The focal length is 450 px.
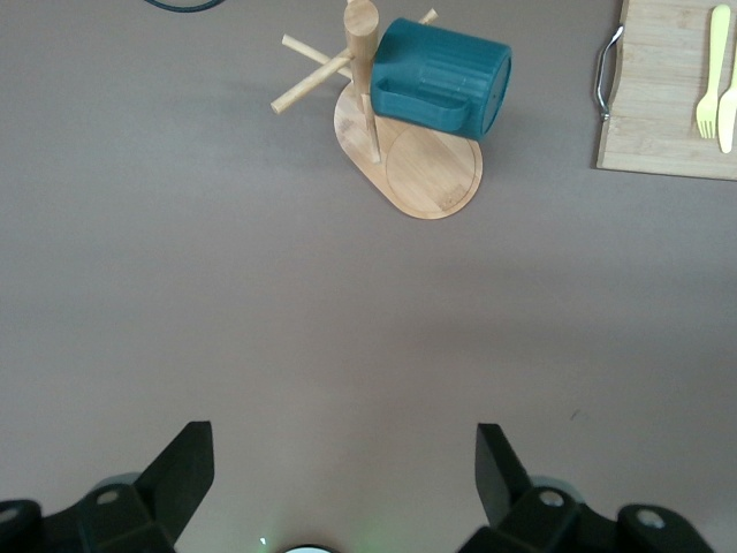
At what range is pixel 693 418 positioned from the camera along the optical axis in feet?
2.19

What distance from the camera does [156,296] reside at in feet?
2.06

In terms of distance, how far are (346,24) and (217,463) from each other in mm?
623

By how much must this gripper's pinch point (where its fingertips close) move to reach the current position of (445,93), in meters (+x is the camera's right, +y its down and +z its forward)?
(0.067, -0.207, 0.179)

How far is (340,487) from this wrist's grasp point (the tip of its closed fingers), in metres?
0.58

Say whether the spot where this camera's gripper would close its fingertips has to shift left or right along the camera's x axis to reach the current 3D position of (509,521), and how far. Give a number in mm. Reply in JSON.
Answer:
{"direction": "right", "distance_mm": 41}

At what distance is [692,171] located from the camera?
590 millimetres

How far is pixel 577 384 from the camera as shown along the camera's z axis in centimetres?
65.7

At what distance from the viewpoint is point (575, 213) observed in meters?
0.61

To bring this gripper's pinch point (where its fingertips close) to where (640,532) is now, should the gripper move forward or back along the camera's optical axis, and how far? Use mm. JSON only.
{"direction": "back", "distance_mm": 73}

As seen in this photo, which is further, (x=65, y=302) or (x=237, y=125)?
(x=65, y=302)

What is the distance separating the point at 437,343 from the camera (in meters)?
0.64

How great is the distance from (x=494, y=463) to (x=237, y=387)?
586mm

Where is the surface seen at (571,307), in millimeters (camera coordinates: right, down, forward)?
(286, 37, 637)

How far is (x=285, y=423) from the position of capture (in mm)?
664

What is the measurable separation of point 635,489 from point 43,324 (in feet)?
3.02

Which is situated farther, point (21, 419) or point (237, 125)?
point (21, 419)

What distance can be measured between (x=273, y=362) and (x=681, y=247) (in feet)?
1.97

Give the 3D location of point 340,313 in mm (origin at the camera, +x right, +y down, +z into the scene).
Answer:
(-45, 46, 635)

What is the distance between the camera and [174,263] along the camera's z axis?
24.40 inches

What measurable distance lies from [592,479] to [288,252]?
577 millimetres

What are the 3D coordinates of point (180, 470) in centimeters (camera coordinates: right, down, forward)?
(-5.5, 5.4, 12.6)

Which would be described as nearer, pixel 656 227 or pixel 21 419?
pixel 656 227

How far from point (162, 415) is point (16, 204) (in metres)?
0.35

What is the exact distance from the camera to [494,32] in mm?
572
